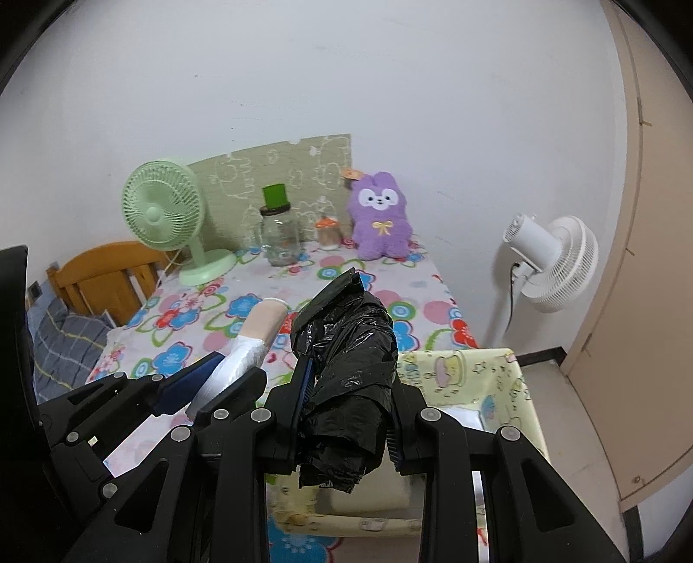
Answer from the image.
Operator: What's the spatial distance between point (x=532, y=206) and point (x=430, y=122)? Report lengths in m.
Robot: 0.41 m.
Operator: Which of these two is further from the camera: point (x=364, y=504), point (x=430, y=122)?
Robot: Point (x=430, y=122).
Operator: What's the depth of point (x=467, y=202) in this frame? Report lengths in m.
Robot: 0.66 m.
Operator: Can you tell me whether point (x=536, y=113) or point (x=532, y=206) is closer to the camera?
Robot: Point (x=536, y=113).
Operator: What is the depth value of point (x=382, y=224)? Report lengths in m.
Robot: 0.56 m.
Operator: the depth at point (x=565, y=317)? Report lengths in m.
Robot: 0.90 m.
